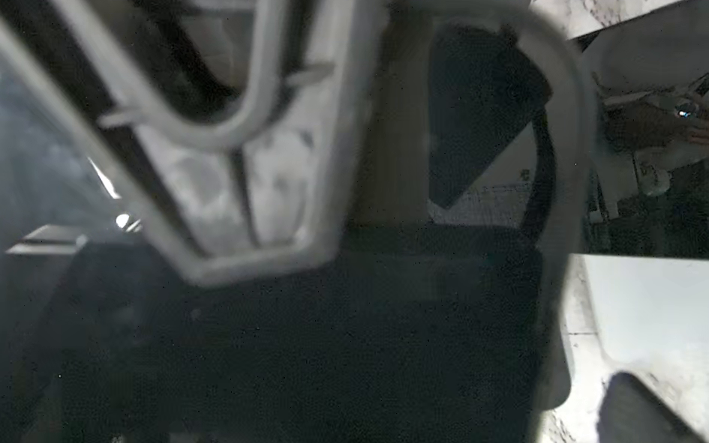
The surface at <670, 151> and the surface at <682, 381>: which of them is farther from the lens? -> the surface at <682, 381>
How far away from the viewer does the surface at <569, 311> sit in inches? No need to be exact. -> 11 inches
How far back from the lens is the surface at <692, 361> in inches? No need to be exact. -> 12 inches
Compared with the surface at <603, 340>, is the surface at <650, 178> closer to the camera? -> yes
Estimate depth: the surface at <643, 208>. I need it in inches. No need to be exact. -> 7 inches
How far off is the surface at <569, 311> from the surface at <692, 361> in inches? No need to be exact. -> 3 inches
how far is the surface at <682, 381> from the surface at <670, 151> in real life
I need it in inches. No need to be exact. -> 7 inches
